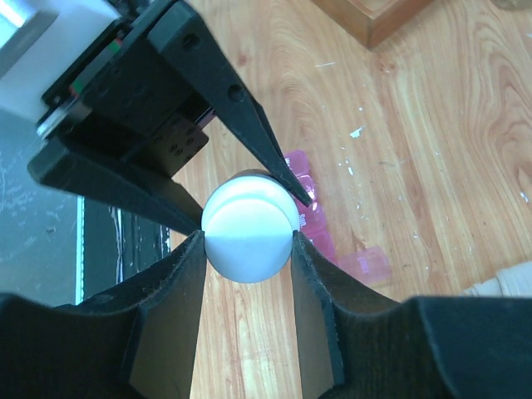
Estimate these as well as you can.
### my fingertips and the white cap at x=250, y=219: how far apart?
1.5 centimetres

